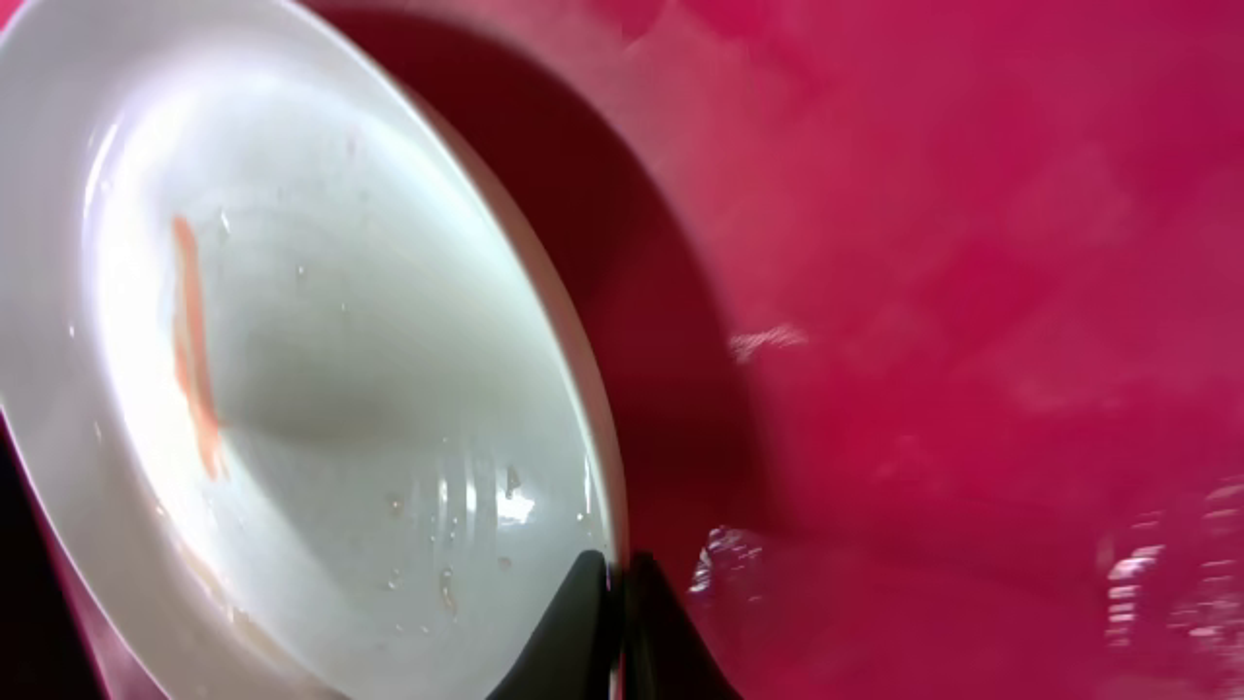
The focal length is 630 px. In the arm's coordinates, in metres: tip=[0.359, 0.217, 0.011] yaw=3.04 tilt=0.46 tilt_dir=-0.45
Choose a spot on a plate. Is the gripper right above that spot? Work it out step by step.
Plate: pixel (333, 350)
Where the gripper would land: (656, 523)
Error right in the image ≈ -0.068 m
Error up in the image ≈ 0.024 m
Image right, in the arm's axes = (cos(yaw), sin(yaw)) = (cos(3.04), sin(3.04)) = (-0.995, 0.101)
Image up, in the arm's axes = (-sin(yaw), cos(yaw)) = (-0.101, -0.995)
Move = error right · image right + error up · image up = -0.068 · (-0.995, 0.101) + 0.024 · (-0.101, -0.995) = (0.065, -0.031) m
Goal = tip + move = (0.359, 0.217) + (0.065, -0.031) = (0.424, 0.186) m
Distance to move = √(0.065² + (-0.031)²) = 0.072 m
Lined up (within 0.02 m)? 0.072 ≥ 0.02, so no
